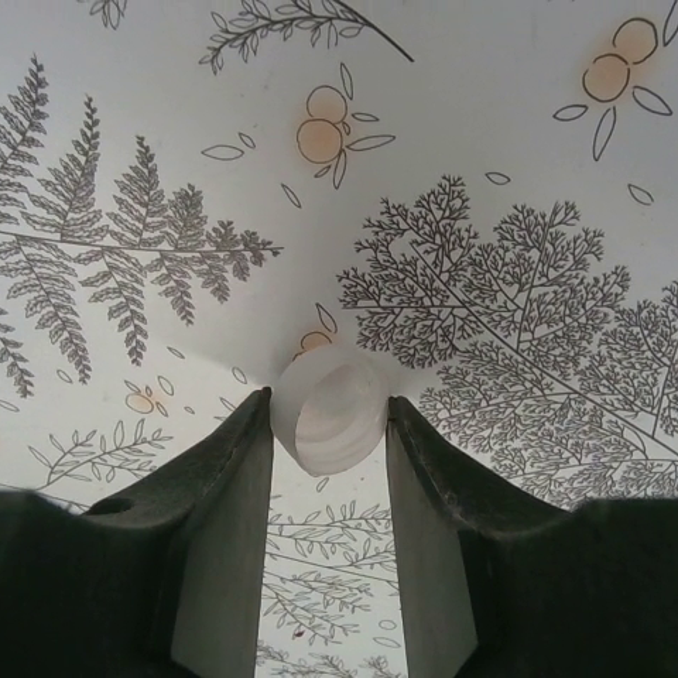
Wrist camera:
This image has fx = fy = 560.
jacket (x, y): not in the image
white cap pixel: <331, 410>
